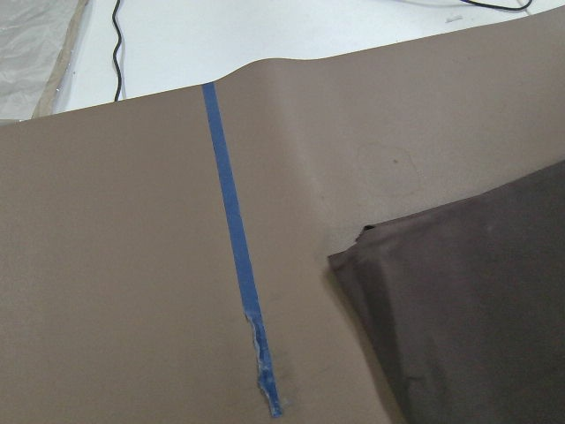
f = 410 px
**What depth does the camera see pixel (455, 346) at (meters)?**
It's roughly 0.233 meters from the lens.

**Checking: how far is pixel (163, 43) from my camera right now (meters)?**
The camera is 0.529 meters from pixel (163, 43).

**What's the distance from my viewpoint to pixel (132, 373) (meters)?**
It's roughly 0.237 meters from the lens.

**Depth to pixel (328, 276), please. In meters, please.**
0.258 meters, roughly.

**Straight-line distance, pixel (455, 346) to pixel (70, 225) (meters)?**
Looks like 0.261 meters.

**Say whether pixel (326, 112) sits closer to the lens than pixel (550, 385) does. (Y/N)**
N.

**Between pixel (326, 112) and pixel (328, 276), what's the distance (meters)?**
Roughly 0.134 meters.

**Pixel (70, 225): less than 0.4 meters from camera? (Y/N)**
Y.

